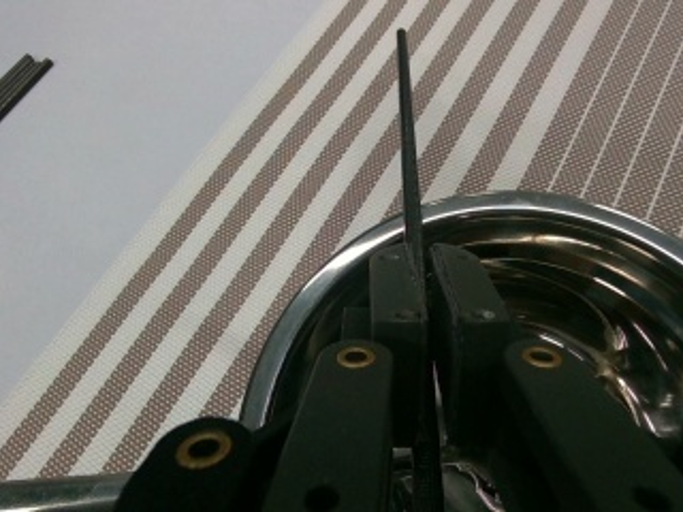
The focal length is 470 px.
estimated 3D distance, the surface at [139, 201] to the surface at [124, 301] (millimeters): 53
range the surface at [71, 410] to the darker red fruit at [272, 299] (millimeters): Not in frame
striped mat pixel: [594, 118]
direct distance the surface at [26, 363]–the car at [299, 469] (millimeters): Not in view
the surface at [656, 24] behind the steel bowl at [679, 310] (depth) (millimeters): 91
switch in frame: Nope
